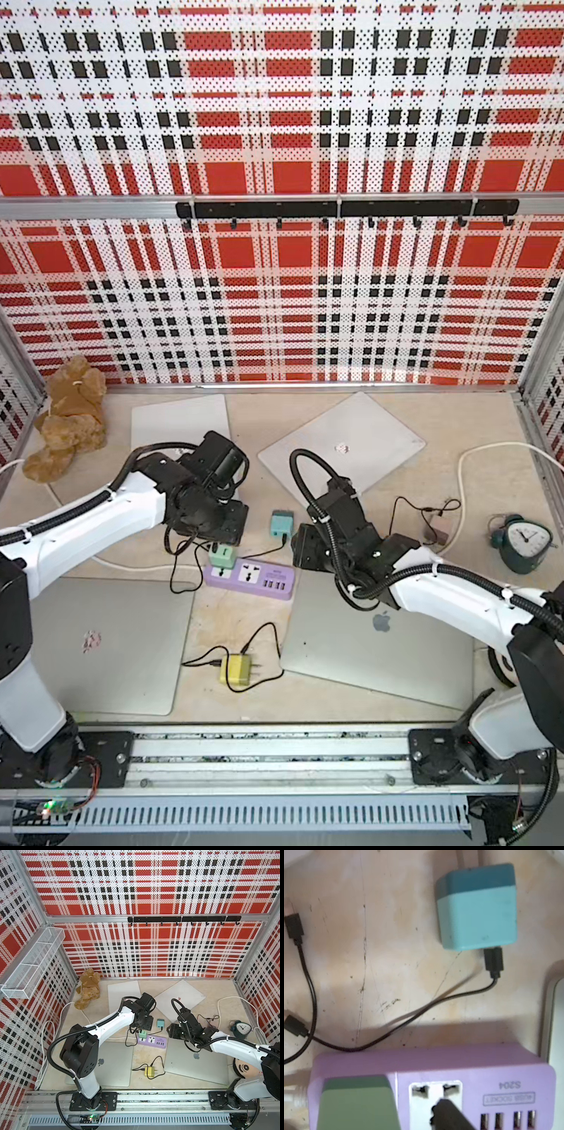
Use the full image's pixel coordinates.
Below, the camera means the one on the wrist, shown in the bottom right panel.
The purple power strip at column 499, row 1079 appears at a camera distance of 18.3 centimetres.
The estimated depth of pixel column 355, row 983 from the camera is 17.5 centimetres.
Along the camera's viewing axis, pixel column 458, row 1052 is 19.5 centimetres out.
The distance from pixel column 458, row 1052 to the purple power strip at column 499, row 1079 is 2.7 centimetres.
Pixel column 481, row 1112 appears at a camera distance of 18.4 centimetres.
